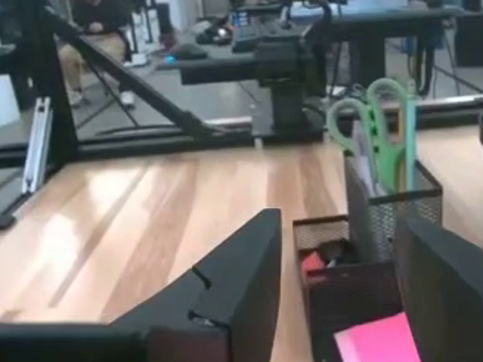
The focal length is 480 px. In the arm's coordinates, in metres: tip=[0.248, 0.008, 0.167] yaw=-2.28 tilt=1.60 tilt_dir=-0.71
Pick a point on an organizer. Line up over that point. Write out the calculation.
Organizer: at (375, 210)
Spot straight below the gripper: below the image
Gap right in the image ≈ 0.042 m
Gap up in the image ≈ 0.200 m
Image right, in the arm's axes = (cos(yaw), sin(yaw)) = (cos(-2.28), sin(-2.28)) = (-0.651, -0.759)
Image up, in the arm's axes = (-sin(yaw), cos(yaw)) = (0.759, -0.651)
Move = gap right × image right + gap up × image up = 0.042 × (-0.651, -0.759) + 0.200 × (0.759, -0.651) = (0.124, -0.162) m
Target = tip + move = (0.248, 0.008) + (0.124, -0.162) = (0.372, -0.154) m
Length of the move = √(0.124² + (-0.162)²) = 0.204 m
Lined up before moving (within 0.02 m)? 0.204 ≥ 0.02, so no
